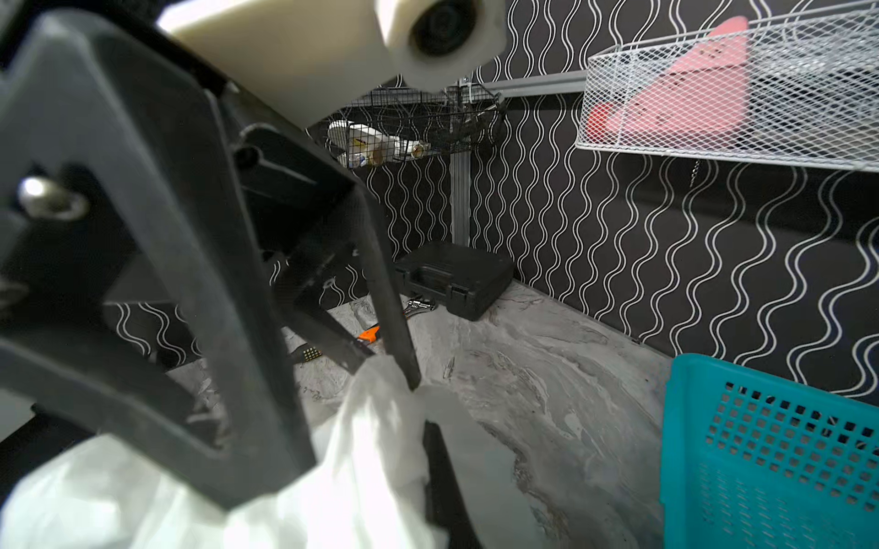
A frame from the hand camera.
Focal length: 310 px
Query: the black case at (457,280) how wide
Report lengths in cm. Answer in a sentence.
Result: The black case at (457,280) has a width of 24.8 cm.
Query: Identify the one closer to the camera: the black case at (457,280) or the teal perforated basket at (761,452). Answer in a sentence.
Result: Comparing the black case at (457,280) with the teal perforated basket at (761,452), the nearer to the camera is the teal perforated basket.
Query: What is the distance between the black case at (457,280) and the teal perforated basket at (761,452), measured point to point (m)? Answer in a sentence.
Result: The distance of the black case at (457,280) from the teal perforated basket at (761,452) is about 0.464 m.
